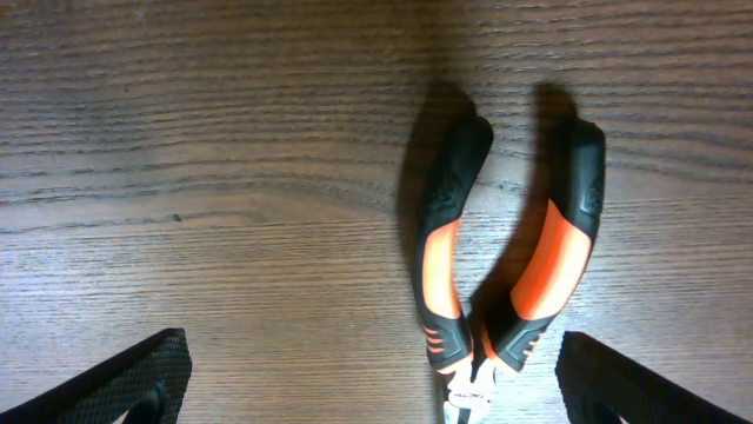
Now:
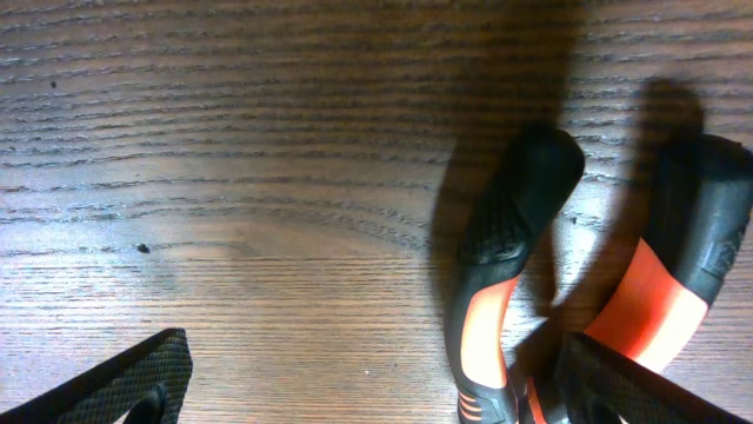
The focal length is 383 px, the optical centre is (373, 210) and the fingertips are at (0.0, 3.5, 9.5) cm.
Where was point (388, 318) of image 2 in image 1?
[368, 273]
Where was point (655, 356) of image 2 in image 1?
[563, 284]
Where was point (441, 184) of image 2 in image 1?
[404, 160]
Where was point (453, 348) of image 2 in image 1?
[418, 287]
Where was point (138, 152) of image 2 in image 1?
[181, 139]
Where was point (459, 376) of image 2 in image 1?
[424, 311]
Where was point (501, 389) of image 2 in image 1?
[456, 320]
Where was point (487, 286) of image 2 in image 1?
[437, 228]
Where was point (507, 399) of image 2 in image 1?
[461, 330]
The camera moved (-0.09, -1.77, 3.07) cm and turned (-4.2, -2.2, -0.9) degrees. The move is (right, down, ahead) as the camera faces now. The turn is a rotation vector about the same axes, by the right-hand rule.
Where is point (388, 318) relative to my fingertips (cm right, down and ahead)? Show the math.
Match in image 1: (368, 273)
Lens distortion: small
Corrected for the turn = (368, 273) rotated by (4.2, 2.2, 0.9) degrees = (382, 244)
Parallax in y = 244 - 318 = -74 px
Pixels from centre = 244 - 210 = 34 px
Depth = (focal length × move down - pixels from centre × move ahead) / parallax = (383 × (-1.77) - 34 × 3.07) / (-74) = (-677.91 - 104.38) / (-74) = -782.29 / (-74) = 10.6 cm
Right of the camera = (x - centre x) × depth / focal length = (388 - 373) × 10.6 / 383 = 0.4 cm
Down from the camera = (y - centre y) × depth / focal length = (318 - 210) × 10.6 / 383 = 3.0 cm
Offset = (right, down, depth) - fingertips = (0.4, 3.0, 10.6) - (0.0, 3.5, 9.5) = (0.4, -0.5, 1.1) cm
Between the fingers? maybe
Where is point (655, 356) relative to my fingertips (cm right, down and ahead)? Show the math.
Match in image 1: (563, 284)
Lens distortion: small
Corrected for the turn = (563, 284) rotated by (4.2, 2.2, 0.9) degrees = (578, 260)
Parallax in y = 260 - 356 = -96 px
Pixels from centre = 260 - 210 = 50 px
Depth = (focal length × move down - pixels from centre × move ahead) / parallax = (383 × (-1.77) - 50 × 3.07) / (-96) = (-677.91 - 153.5) / (-96) = -831.41 / (-96) = 8.7 cm
Right of the camera = (x - centre x) × depth / focal length = (655 - 373) × 8.7 / 383 = 6.4 cm
Down from the camera = (y - centre y) × depth / focal length = (356 - 210) × 8.7 / 383 = 3.3 cm
Offset = (right, down, depth) - fingertips = (6.4, 3.3, 8.7) - (0.0, 3.5, 9.5) = (6.4, -0.2, -0.8) cm
Between the fingers? no
